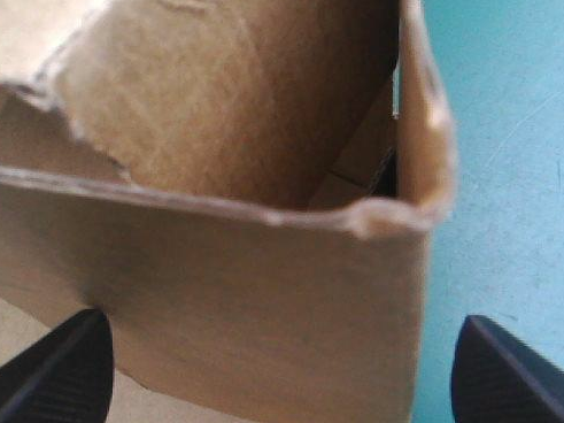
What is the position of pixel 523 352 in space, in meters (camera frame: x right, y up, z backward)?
(0.043, -0.025, -0.102)

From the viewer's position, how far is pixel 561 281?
0.225 metres

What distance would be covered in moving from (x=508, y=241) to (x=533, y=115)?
2.34 inches

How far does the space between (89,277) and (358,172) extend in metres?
0.169

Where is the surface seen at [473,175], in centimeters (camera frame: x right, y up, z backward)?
(8.3, 1.6, -24.8)

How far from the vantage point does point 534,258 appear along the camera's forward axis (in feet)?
0.757

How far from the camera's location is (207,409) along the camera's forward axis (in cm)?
24.1

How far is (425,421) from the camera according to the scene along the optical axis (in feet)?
0.724

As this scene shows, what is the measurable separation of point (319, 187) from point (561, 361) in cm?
11.6

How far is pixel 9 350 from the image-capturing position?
27.8cm

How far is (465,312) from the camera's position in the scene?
230 millimetres

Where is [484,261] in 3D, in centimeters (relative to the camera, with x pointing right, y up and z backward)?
(8.3, -2.0, -23.5)

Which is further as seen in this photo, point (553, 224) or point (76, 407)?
point (553, 224)

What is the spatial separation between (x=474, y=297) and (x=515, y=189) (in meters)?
0.050

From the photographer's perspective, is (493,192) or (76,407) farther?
(493,192)

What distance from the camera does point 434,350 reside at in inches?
9.00

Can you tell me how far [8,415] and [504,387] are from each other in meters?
0.078

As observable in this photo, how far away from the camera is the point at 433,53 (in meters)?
0.274

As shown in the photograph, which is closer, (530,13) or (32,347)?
(32,347)

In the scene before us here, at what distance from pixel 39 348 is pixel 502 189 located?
0.201 meters

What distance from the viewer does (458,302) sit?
0.232 m
